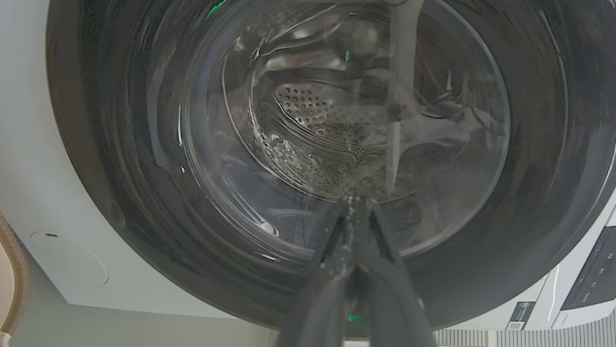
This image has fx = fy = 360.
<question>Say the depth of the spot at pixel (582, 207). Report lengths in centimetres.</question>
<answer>28.4 centimetres</answer>
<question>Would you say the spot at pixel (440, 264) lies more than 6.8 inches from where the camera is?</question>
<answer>yes</answer>
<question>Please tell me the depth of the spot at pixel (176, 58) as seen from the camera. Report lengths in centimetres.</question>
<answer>32.5 centimetres</answer>
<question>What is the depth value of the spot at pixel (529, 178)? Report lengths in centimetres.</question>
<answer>29.7 centimetres</answer>
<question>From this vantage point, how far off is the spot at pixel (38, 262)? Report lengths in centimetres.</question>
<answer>56.8 centimetres</answer>
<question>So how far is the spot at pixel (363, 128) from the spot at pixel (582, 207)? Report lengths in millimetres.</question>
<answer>219 millimetres</answer>
